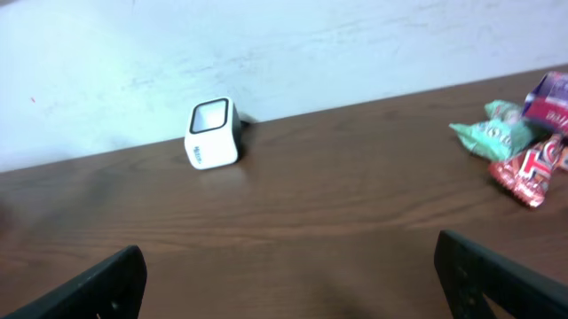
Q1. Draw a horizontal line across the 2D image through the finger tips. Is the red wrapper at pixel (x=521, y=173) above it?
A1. yes

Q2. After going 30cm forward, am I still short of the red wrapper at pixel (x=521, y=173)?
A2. no

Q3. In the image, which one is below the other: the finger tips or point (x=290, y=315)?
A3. point (x=290, y=315)

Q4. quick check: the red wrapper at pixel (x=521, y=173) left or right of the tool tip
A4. right

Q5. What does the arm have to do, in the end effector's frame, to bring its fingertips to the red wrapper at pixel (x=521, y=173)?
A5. 23.4cm to the right / 5.8cm down / 17.8cm forward

